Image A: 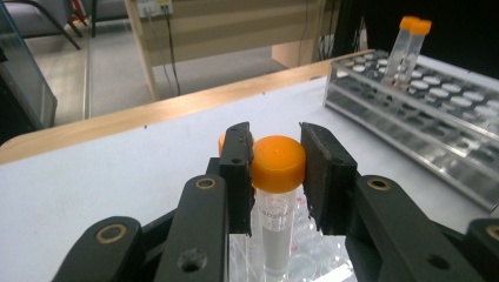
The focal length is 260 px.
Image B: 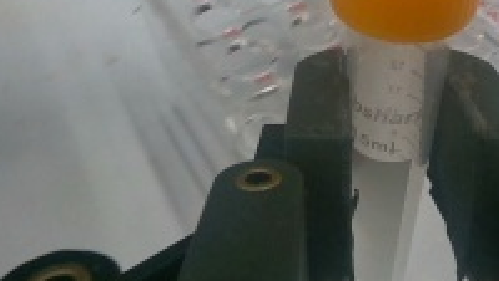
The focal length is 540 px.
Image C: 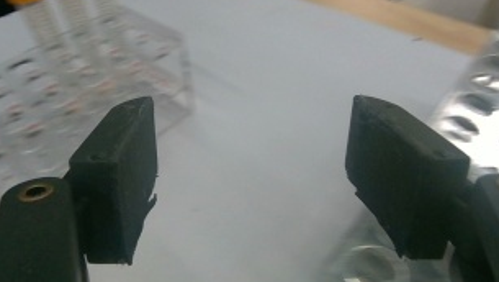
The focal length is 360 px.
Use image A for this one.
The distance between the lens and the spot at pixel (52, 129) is 0.40 m.
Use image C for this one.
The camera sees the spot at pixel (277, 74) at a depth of 0.33 m.
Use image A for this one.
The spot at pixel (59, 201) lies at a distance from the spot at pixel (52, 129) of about 0.20 m.
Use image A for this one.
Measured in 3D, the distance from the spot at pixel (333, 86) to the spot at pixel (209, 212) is 0.35 m.
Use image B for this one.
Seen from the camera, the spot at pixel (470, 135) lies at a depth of 0.07 m.
